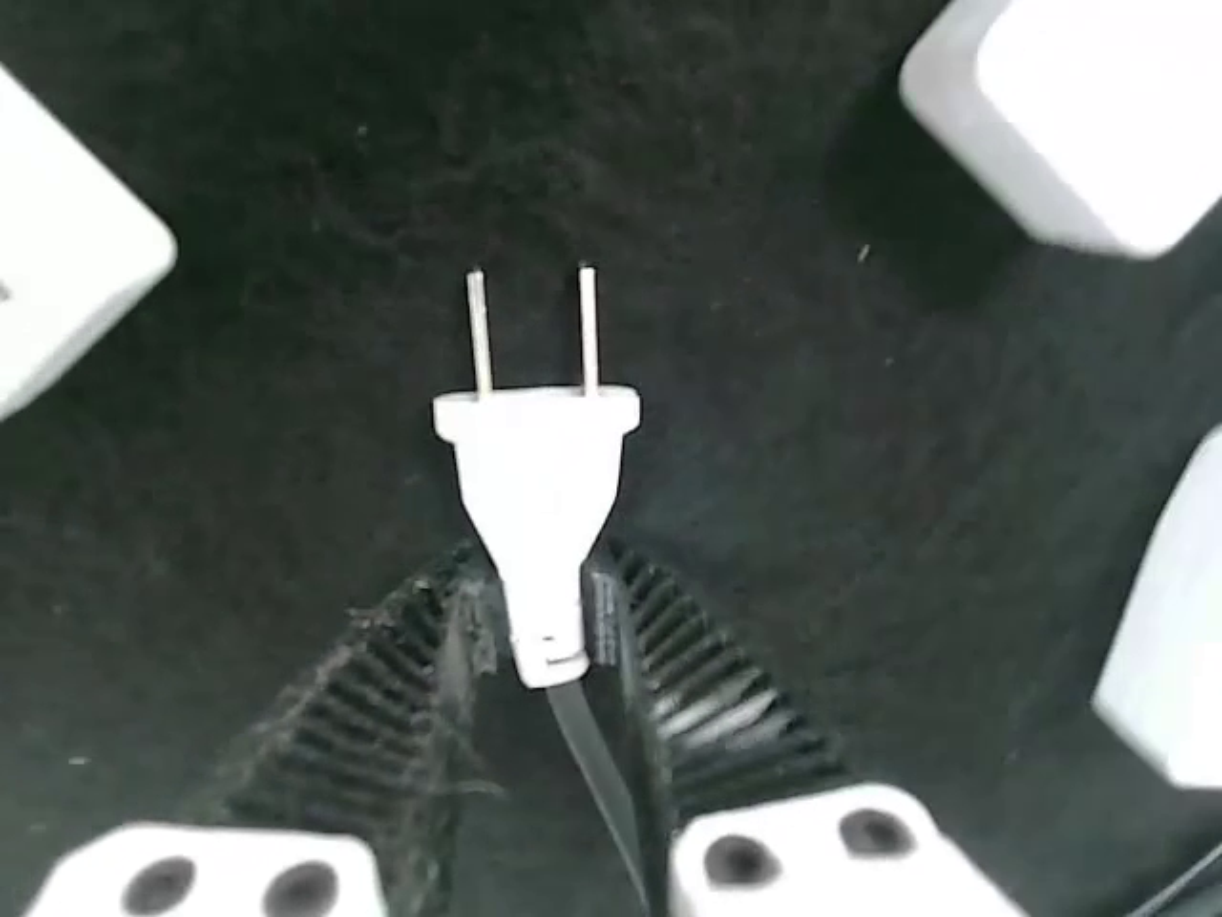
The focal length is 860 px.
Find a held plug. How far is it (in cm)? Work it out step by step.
Pixel: (539, 461)
Edges: (462, 496), (621, 442)
Span in the image = sqrt((621 - 462)^2 + (496 - 442)^2) = 168 px
Real span: about 2.1 cm
Depth = focal length * real span / span in the image = 860 * 2.1 / 168 = 10.8 cm
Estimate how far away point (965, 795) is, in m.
0.144
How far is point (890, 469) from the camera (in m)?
0.118
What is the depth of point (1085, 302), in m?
0.110
